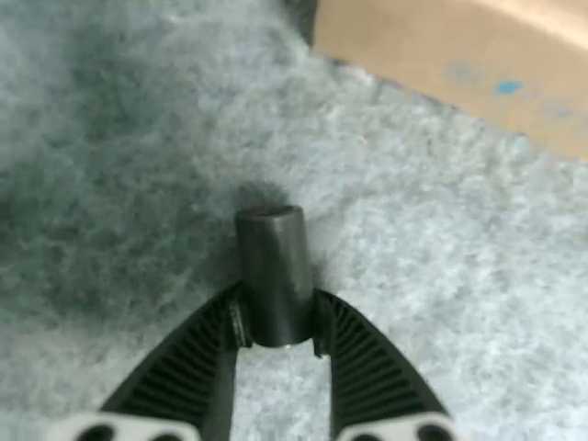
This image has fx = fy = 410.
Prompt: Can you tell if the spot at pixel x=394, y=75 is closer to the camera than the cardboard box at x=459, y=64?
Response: No

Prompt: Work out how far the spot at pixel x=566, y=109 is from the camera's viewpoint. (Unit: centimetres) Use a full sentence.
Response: The estimated depth of the spot at pixel x=566, y=109 from the camera is 9.7 cm.

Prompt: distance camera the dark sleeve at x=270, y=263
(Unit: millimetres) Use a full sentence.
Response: The distance between the lens and the dark sleeve at x=270, y=263 is 104 mm.

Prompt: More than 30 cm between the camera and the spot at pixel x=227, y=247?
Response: No

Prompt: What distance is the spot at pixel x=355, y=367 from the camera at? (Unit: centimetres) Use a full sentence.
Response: The depth of the spot at pixel x=355, y=367 is 9.3 cm.

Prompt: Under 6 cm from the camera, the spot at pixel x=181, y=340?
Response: No

